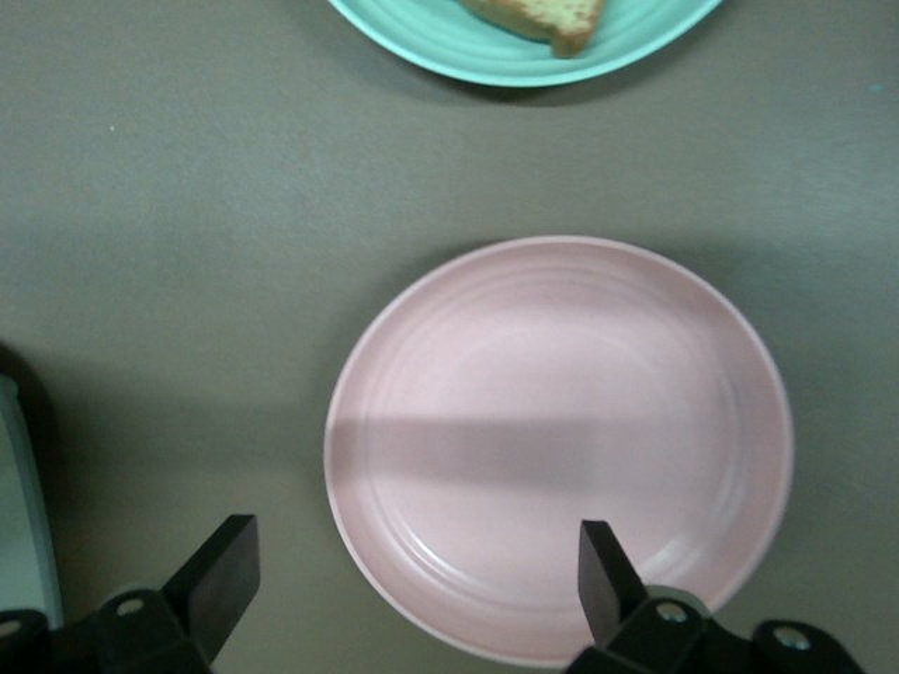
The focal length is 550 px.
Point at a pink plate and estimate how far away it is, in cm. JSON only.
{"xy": [554, 382], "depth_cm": 25.1}
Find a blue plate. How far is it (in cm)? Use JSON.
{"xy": [438, 35], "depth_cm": 21.4}
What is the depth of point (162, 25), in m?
0.228
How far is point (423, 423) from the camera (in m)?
0.258
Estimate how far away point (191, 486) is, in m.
0.271
